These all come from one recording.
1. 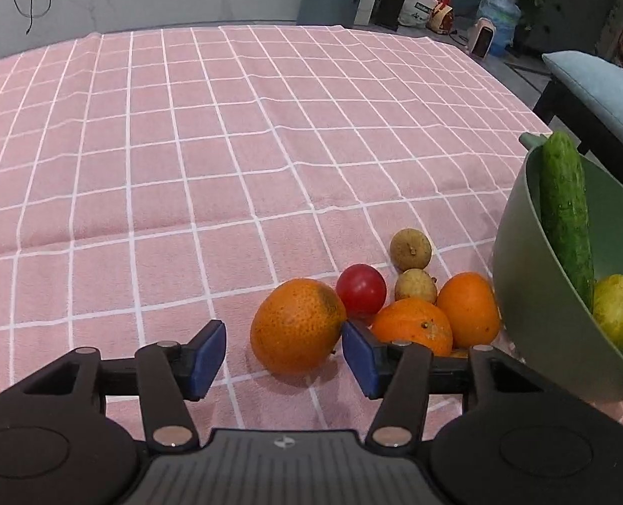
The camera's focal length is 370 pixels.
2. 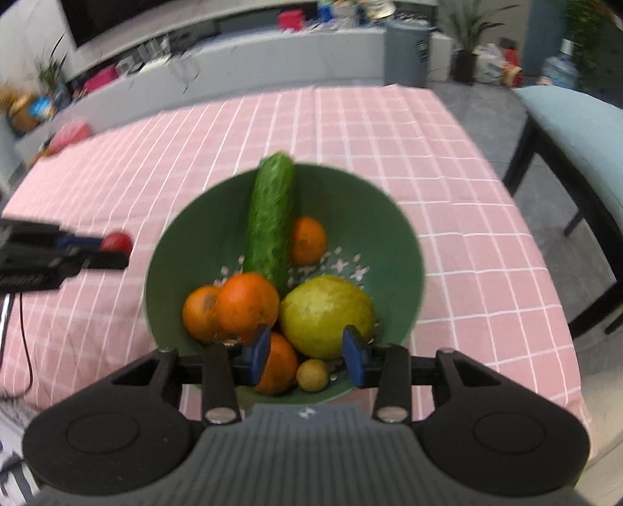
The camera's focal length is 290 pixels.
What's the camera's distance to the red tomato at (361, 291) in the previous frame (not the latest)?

19.3 centimeters

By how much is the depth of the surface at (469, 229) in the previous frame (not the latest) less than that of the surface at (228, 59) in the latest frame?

102.8 centimeters

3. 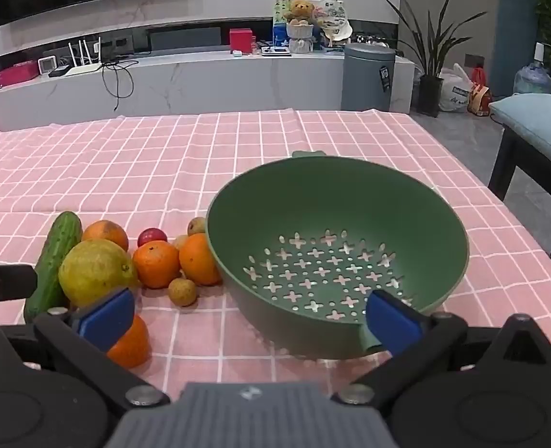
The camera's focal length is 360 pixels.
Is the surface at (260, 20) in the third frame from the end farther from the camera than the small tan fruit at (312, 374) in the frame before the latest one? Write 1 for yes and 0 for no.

1

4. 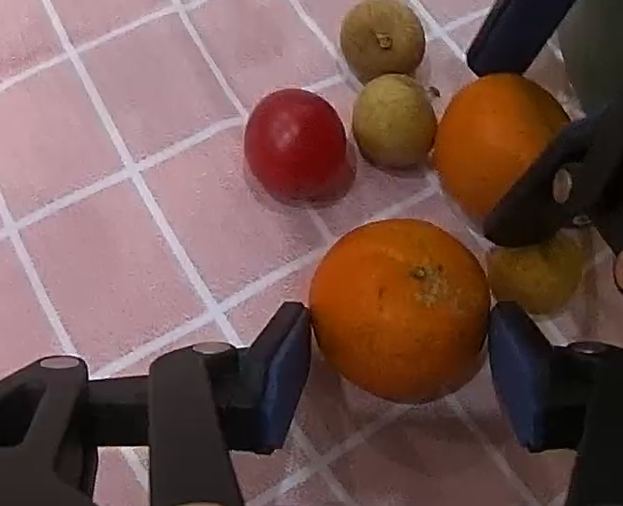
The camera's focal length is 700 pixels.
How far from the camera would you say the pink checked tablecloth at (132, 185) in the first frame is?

22.7 centimeters

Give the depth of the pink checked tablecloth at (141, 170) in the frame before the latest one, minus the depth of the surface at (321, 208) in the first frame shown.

23.4 centimeters

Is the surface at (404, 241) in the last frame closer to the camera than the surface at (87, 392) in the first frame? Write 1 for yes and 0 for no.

0

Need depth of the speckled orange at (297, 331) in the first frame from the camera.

15.1 centimeters

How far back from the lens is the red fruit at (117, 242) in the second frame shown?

19.0 centimeters

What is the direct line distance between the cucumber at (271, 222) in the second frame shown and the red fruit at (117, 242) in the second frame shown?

12.3 centimeters

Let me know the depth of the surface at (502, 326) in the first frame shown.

22.1 centimeters

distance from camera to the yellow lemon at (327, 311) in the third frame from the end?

18.3 centimeters

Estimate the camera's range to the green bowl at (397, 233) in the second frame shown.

20.6 centimeters

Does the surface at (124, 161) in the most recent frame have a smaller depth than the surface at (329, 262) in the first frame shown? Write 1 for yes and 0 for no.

1

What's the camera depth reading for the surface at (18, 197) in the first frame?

19.9 centimeters

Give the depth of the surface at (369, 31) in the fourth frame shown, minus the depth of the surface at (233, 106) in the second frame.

-29.6 centimeters

